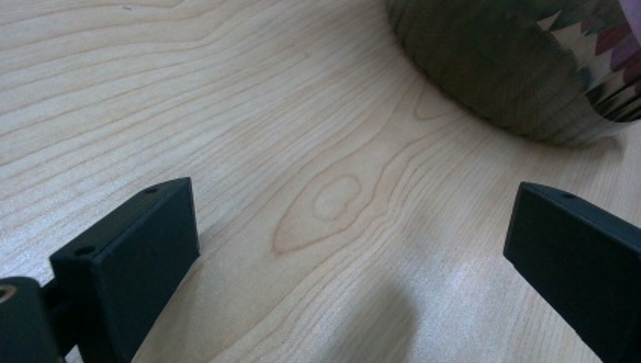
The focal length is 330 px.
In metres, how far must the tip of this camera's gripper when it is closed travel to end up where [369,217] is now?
0.01

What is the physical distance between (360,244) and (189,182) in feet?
0.20

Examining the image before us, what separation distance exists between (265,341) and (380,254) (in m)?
0.05

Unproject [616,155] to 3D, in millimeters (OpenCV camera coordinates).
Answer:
(174, -16, 192)

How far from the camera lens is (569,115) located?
15.8 centimetres

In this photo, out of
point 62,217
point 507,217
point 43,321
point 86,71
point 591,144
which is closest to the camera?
point 43,321

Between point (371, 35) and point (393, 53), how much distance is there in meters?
0.02

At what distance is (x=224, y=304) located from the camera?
0.09 m

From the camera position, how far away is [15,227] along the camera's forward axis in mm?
89

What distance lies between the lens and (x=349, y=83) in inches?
6.28

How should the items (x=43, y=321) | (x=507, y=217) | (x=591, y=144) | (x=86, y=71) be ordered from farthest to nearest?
(x=591, y=144) → (x=507, y=217) → (x=86, y=71) → (x=43, y=321)

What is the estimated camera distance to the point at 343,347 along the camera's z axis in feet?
0.32

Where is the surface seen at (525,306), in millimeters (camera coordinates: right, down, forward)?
(76, 46, 120)

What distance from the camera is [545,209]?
7.8 centimetres

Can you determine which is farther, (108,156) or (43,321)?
(108,156)

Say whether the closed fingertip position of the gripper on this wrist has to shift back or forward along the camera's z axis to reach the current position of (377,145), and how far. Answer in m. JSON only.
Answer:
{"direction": "forward", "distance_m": 0.029}

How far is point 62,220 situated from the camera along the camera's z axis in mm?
93

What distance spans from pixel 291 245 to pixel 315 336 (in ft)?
0.09

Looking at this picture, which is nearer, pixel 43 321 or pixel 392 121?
pixel 43 321

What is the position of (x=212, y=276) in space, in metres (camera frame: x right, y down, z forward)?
(-0.032, 0.028, 0.097)

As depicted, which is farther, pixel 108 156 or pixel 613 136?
pixel 613 136

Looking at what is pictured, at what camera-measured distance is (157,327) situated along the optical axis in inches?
3.39

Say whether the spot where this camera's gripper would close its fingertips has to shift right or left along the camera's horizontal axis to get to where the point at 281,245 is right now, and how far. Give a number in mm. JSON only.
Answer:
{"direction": "left", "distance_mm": 22}

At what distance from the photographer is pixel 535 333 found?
116 millimetres

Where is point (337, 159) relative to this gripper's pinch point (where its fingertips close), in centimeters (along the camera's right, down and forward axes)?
(-0.3, -1.6, 1.9)

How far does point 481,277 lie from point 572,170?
99mm

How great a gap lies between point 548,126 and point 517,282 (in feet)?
0.29
